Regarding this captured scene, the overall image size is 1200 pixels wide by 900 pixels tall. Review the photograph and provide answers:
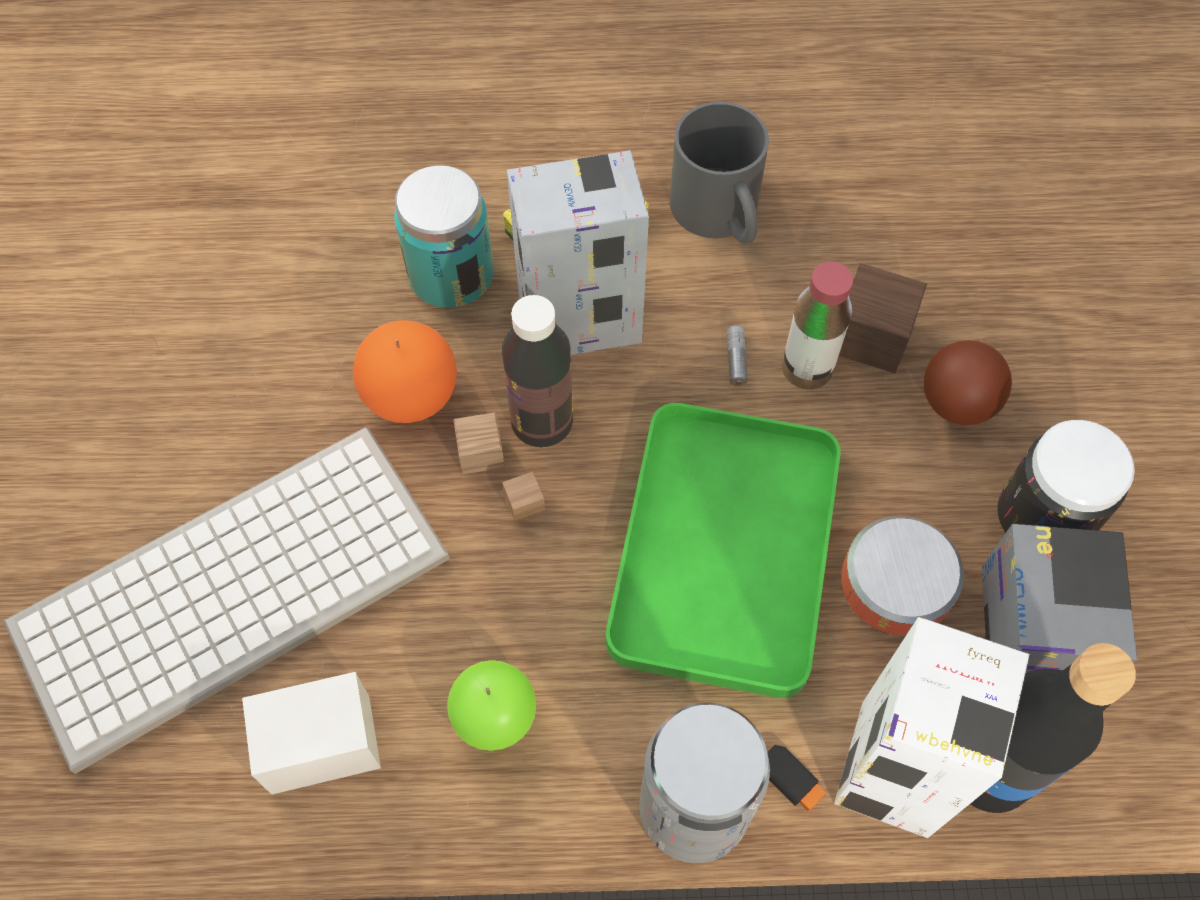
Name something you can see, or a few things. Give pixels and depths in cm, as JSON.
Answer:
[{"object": "mug", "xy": [719, 150], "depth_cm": 111.8}, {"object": "bottle", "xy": [818, 327], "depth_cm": 96.0}]

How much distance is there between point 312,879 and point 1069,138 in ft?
2.941

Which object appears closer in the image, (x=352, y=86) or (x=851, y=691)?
(x=851, y=691)

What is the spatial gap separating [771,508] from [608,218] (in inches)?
10.15

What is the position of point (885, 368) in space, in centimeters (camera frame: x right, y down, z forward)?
(23.4, -6.7, 104.3)

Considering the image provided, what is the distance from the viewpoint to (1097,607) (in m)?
0.866

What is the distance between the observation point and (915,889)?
5.124ft

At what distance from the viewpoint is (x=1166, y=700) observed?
3.021 feet

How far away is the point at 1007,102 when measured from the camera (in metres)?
1.179

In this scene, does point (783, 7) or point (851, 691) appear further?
point (783, 7)

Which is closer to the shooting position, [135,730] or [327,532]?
[135,730]

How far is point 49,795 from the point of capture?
0.889 m

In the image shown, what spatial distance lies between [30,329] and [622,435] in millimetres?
503

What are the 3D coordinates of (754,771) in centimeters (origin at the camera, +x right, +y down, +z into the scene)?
(9.2, 19.1, 75.9)

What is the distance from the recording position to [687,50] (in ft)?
3.965

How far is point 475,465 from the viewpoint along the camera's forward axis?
992mm

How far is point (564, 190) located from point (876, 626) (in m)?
0.390

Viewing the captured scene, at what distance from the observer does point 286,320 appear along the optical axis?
3.507 feet
